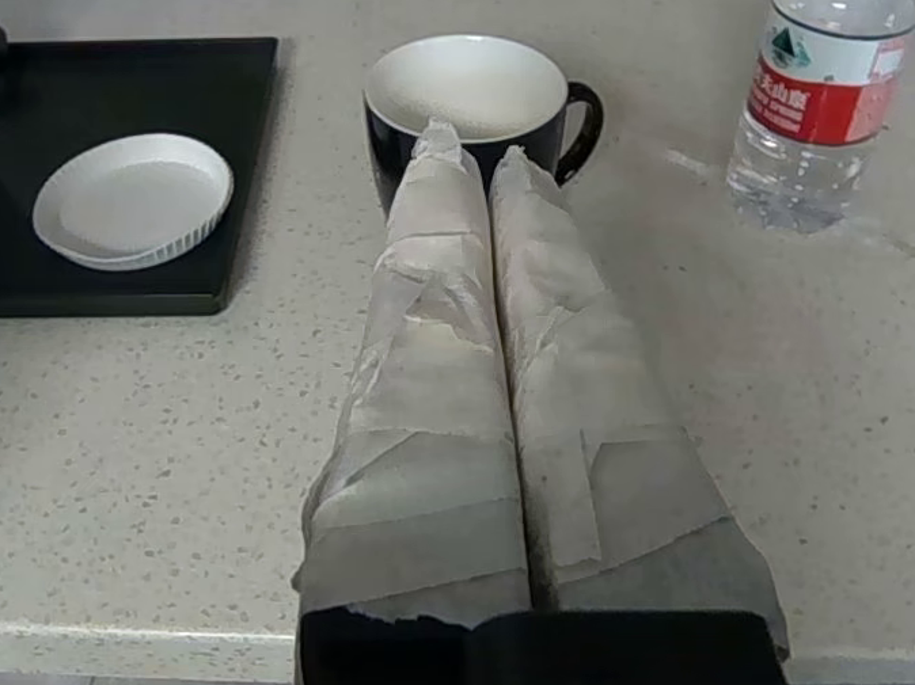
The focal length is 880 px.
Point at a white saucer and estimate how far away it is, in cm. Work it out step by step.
Pixel: (131, 202)
Opposite edges: (34, 227), (231, 178)
Size in pixels = √((231 - 34)² + (227 - 178)²) = 203 px
Actual size ≈ 10.2 cm
Depth = focal length × actual size / size in pixels = 880 × 10.2 / 203 = 44.2 cm
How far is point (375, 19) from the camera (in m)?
0.612
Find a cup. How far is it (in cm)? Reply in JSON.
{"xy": [475, 80], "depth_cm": 44.3}
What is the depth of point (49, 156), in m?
0.502
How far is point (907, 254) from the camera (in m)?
0.436
